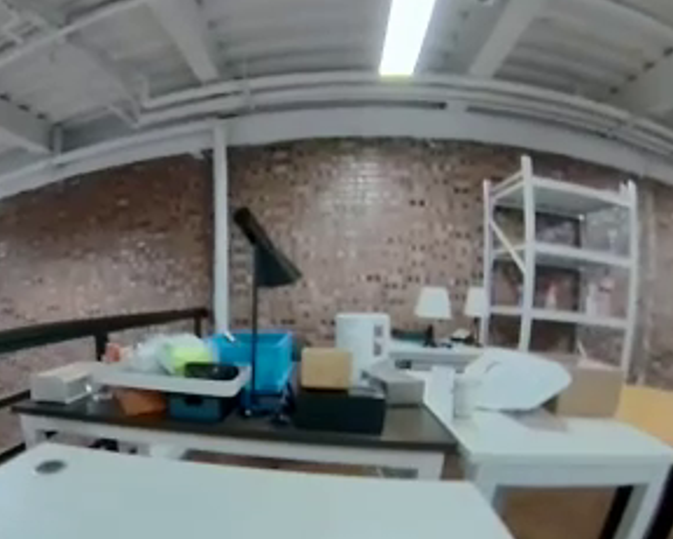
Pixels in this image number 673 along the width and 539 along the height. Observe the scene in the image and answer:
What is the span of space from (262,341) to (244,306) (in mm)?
1575

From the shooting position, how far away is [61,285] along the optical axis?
283.4 cm

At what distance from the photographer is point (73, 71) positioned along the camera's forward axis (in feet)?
7.001

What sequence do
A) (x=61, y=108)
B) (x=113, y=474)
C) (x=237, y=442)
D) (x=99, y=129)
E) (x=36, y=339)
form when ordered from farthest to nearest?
1. (x=99, y=129)
2. (x=61, y=108)
3. (x=36, y=339)
4. (x=237, y=442)
5. (x=113, y=474)

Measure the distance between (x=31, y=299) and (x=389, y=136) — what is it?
3.762 metres

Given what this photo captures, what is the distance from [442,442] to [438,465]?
0.058m

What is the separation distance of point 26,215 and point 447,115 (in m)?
4.089

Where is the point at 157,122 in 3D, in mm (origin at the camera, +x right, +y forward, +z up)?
(-1447, 2906, 1393)

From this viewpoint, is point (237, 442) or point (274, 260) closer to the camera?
point (237, 442)

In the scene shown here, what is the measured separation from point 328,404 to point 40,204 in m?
3.813

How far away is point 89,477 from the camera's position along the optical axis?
0.375 meters

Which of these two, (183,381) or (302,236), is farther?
(302,236)

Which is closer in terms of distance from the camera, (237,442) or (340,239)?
(237,442)

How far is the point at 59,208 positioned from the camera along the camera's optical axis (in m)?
2.911

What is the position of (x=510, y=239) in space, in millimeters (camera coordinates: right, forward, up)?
(1383, 2994, 283)

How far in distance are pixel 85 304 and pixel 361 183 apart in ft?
8.966

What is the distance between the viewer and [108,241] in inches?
114.48

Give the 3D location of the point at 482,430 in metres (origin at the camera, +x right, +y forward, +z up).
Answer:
(0.355, 0.783, -0.340)

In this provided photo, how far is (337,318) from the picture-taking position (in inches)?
53.04

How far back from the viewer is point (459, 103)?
9.881 ft

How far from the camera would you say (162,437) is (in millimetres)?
688

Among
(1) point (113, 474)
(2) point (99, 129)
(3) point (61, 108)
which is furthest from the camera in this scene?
(2) point (99, 129)

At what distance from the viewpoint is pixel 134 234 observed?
292.4 centimetres
